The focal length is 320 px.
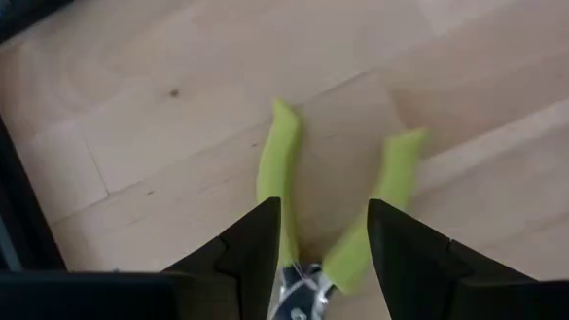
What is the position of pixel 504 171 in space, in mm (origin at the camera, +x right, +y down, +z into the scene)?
(97, 5, 135)

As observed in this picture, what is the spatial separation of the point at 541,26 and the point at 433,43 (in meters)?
0.044

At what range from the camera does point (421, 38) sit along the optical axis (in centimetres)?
13.7

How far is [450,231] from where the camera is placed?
14.0cm

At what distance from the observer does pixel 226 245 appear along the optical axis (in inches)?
2.75

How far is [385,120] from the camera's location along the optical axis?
5.58 inches

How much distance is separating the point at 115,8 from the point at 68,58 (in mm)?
37

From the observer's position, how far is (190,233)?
16.0 centimetres

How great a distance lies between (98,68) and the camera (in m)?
0.163

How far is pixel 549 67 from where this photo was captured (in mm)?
130

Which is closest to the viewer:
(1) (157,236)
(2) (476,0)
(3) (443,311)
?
(3) (443,311)

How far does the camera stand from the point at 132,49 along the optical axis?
0.160 metres

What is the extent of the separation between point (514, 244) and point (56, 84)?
237 millimetres

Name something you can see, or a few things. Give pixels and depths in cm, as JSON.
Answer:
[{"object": "pliers", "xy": [282, 177], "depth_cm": 14.4}]

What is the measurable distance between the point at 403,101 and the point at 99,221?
0.164 metres

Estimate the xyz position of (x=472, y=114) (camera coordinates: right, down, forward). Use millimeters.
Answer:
(83, -20, 136)

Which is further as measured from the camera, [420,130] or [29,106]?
[29,106]

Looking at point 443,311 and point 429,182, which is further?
point 429,182
